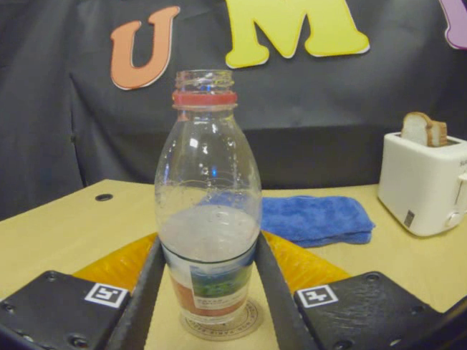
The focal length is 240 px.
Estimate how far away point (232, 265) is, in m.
0.112
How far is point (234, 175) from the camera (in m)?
0.107
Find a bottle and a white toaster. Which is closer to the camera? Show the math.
Bottle: pixel (207, 175), depth ≈ 10.4 cm
White toaster: pixel (410, 166), depth ≈ 28.7 cm
Comparison: 10.4 < 28.7
Closer: bottle
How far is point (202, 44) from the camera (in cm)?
63.3
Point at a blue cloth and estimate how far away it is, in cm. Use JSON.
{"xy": [309, 220], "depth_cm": 36.8}
